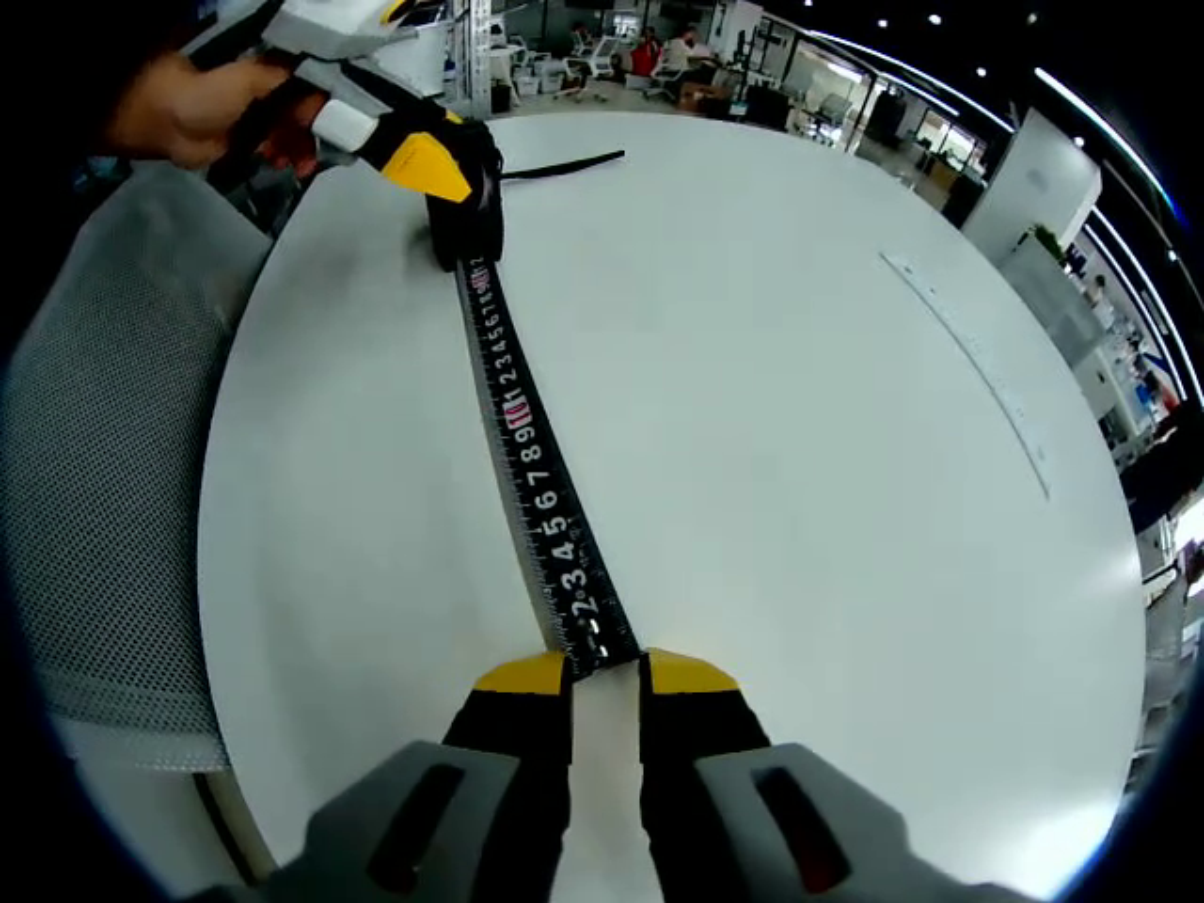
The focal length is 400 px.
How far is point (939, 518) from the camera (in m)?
0.164
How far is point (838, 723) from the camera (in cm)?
11.6
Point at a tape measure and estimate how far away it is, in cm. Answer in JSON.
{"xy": [578, 610], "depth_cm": 12.3}
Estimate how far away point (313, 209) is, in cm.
26.9
